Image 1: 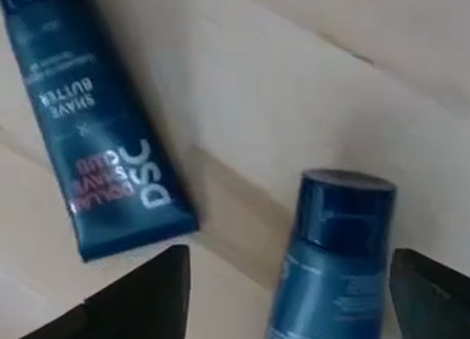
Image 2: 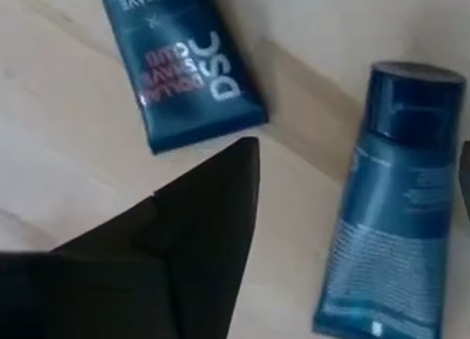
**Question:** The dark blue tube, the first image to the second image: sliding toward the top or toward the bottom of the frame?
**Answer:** Toward the top

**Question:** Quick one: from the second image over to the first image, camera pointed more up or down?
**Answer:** Up

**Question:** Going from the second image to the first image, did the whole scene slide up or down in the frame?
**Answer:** Down

